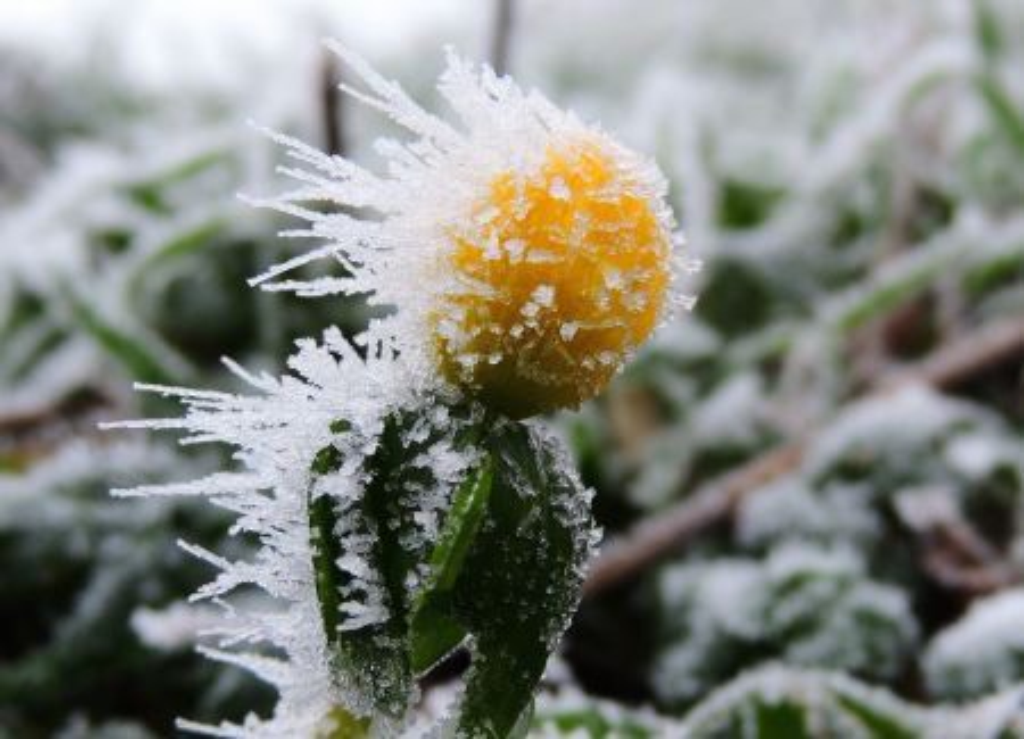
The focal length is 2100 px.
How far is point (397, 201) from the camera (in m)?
0.12
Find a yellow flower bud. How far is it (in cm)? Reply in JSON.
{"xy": [554, 280], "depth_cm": 11.3}
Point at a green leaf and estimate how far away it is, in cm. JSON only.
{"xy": [447, 571], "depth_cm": 10.9}
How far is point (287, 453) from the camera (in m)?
0.12
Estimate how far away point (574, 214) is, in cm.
11.3
